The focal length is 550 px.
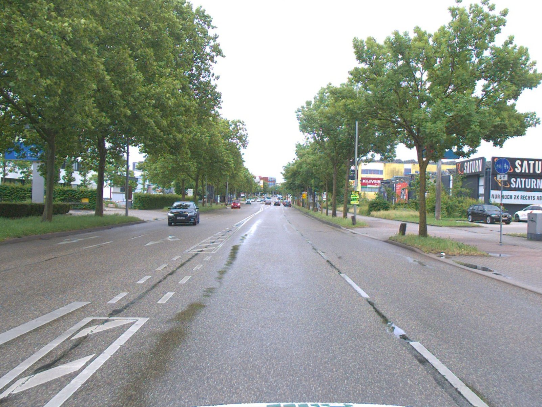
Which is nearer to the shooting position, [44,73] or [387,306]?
[387,306]

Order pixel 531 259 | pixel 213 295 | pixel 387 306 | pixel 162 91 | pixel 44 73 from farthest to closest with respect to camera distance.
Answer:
1. pixel 162 91
2. pixel 44 73
3. pixel 531 259
4. pixel 213 295
5. pixel 387 306

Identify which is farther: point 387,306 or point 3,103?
point 3,103

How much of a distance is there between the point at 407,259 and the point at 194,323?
387 inches

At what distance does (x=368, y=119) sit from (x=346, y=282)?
33.3 feet

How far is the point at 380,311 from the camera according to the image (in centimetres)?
790

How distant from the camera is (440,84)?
749 inches

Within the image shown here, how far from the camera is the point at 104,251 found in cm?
1641

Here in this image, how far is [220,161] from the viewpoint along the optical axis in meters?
64.4

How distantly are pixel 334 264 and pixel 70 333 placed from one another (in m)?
8.52

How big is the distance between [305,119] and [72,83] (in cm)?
2368

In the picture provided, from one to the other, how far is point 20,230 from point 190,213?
13.7 m

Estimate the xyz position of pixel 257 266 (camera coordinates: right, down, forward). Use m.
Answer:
(-0.32, 1.41, 12.88)

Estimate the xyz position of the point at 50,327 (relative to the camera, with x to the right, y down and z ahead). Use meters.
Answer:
(-2.66, 1.42, 6.66)

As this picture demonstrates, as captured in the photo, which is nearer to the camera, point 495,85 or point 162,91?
point 495,85

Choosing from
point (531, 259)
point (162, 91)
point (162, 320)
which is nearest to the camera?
point (162, 320)

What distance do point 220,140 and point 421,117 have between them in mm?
44810

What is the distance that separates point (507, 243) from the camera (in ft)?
67.8

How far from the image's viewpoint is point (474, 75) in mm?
18838

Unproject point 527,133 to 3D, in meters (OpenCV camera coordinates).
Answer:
(8.78, -2.29, 18.54)

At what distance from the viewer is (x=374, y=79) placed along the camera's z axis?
781 inches

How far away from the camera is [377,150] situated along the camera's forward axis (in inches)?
1684

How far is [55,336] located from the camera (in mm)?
6194
